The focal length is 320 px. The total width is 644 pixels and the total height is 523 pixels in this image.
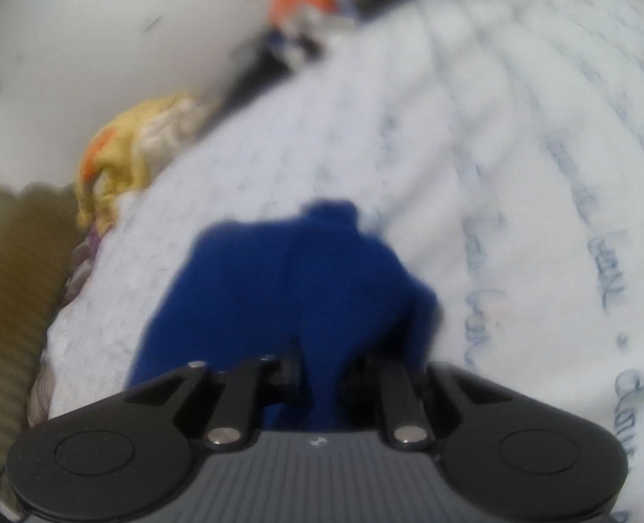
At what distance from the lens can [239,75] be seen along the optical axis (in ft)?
2.961

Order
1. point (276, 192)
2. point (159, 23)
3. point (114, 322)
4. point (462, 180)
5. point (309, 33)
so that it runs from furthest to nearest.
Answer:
1. point (159, 23)
2. point (309, 33)
3. point (114, 322)
4. point (276, 192)
5. point (462, 180)

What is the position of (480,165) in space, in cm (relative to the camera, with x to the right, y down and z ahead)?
(9.5, -5.8, 16.9)

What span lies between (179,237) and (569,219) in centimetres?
46.4

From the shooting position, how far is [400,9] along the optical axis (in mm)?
496

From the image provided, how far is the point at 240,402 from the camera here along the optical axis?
0.069 m

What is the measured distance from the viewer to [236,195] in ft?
1.271

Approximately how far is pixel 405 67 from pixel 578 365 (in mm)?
348

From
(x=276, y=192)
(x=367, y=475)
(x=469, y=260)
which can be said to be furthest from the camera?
(x=276, y=192)

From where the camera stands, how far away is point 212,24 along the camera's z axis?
1681mm

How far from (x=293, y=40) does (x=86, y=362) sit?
856 mm

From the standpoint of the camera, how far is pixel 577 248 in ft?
0.356

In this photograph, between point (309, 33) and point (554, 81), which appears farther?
point (309, 33)

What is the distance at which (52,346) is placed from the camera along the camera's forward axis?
658 mm

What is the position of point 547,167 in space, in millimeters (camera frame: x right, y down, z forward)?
(124, -53, 138)

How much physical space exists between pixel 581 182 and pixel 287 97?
530mm

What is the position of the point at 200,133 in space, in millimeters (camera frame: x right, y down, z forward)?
(-337, -359, 796)

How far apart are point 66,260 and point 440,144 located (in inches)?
74.94

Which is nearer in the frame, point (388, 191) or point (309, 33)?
point (388, 191)

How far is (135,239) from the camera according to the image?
24.86 inches

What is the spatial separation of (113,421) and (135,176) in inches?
41.37

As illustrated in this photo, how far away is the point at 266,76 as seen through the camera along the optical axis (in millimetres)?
699

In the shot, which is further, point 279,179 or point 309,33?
point 309,33
